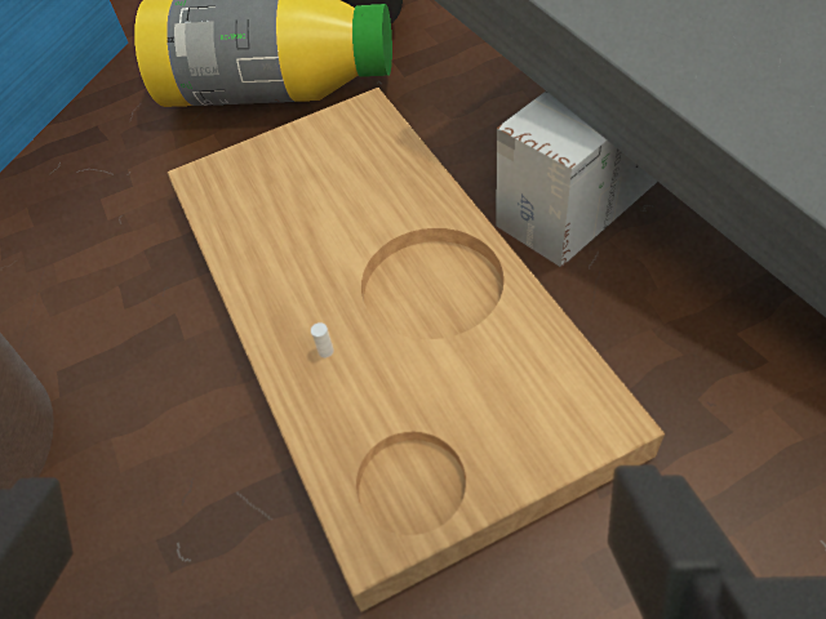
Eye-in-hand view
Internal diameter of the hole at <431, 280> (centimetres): 4.9
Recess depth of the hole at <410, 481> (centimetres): 0.6
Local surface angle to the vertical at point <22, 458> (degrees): 3
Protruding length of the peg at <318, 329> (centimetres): 1.2
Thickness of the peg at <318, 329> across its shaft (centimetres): 0.5
